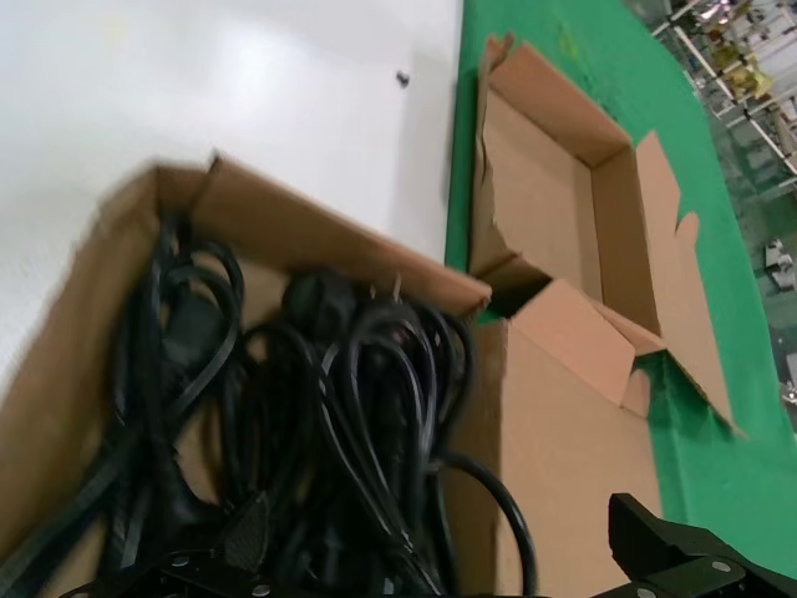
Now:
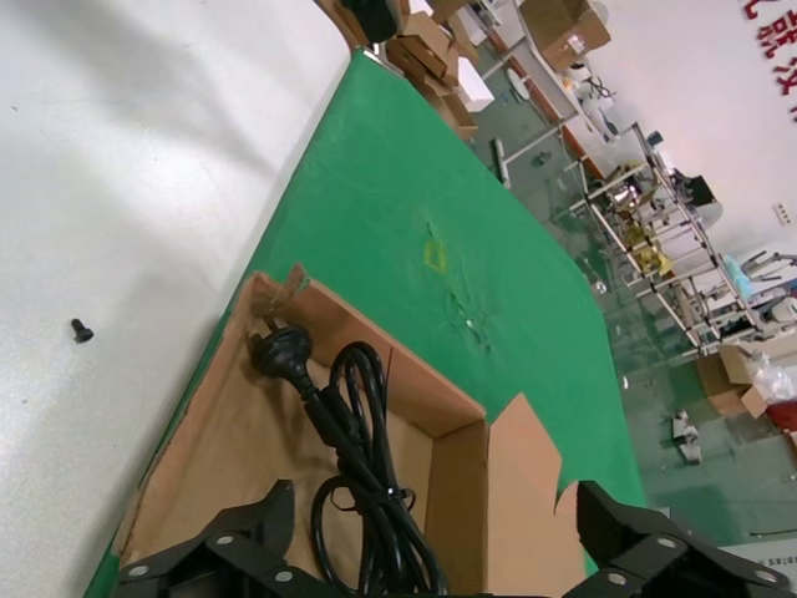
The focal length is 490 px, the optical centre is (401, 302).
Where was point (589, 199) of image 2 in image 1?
[672, 21]
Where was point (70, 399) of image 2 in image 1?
[410, 114]
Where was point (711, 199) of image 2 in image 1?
out of view
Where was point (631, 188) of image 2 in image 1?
[723, 1]
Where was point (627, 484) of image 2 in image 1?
[730, 231]
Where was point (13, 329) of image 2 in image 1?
[375, 75]
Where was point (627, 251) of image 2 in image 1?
[716, 76]
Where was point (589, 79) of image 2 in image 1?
out of view
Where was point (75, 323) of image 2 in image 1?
[398, 74]
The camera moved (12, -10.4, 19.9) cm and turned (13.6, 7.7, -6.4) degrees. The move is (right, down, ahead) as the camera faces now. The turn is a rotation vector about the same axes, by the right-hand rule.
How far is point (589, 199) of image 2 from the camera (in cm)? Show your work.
Same point in image 1: (672, 21)
Lens distortion: small
Corrected for the turn = (672, 21) rotated by (-13.6, -7.7, 6.4) degrees = (591, 194)
Disparity in y = 194 − 199 = -5 px, too small to triangulate
Depth ≈ 440.9 cm
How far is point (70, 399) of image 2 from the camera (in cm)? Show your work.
Same point in image 1: (410, 114)
Lens distortion: small
Corrected for the turn = (410, 114) rotated by (-13.6, -7.7, 6.4) degrees = (359, 236)
Disparity in x = 359 − 70 = 289 px
Pixels from centre = 359 − 401 = -42 px
Depth = (focal length × move right − pixels from centre × move ahead) / disparity = (490 × 12 − (-42) × 19.9) / 289 = (5880 − (-835.8)) / 289 = 6715.8 / 289 = 23.2 cm
